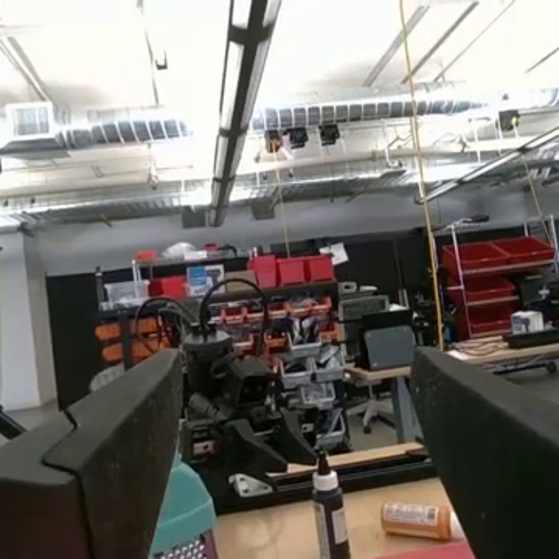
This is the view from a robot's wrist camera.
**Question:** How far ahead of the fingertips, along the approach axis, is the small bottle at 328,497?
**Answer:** Roughly 0.288 metres.

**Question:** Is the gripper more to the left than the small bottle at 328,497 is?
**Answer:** Yes

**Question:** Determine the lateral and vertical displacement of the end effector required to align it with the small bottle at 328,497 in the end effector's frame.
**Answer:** Right: 0.069 metres, down: 0.313 metres.

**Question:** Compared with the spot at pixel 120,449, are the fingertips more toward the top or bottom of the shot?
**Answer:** Top.

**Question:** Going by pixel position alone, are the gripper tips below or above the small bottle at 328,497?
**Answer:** Above.

